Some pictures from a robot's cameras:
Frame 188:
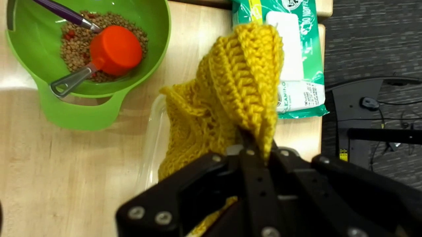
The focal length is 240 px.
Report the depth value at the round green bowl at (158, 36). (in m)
around 0.348 meters
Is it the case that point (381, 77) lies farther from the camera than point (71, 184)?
yes
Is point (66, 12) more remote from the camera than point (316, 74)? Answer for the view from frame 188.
no
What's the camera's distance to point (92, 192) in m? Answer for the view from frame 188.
around 0.363 meters
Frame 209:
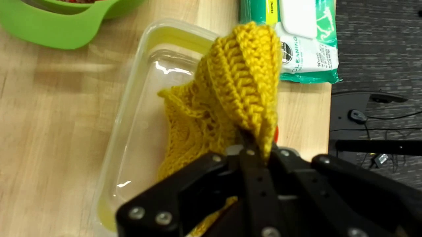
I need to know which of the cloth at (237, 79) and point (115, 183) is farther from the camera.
point (115, 183)
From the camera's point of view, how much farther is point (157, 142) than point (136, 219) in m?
around 0.229 meters
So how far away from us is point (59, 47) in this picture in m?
around 0.223 meters
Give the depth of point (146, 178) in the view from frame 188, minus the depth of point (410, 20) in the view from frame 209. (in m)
-1.388 meters
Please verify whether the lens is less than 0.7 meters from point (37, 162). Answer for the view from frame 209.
yes
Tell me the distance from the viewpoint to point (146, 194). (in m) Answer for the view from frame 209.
around 0.094 meters
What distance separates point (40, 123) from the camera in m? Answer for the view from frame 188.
around 0.351 meters
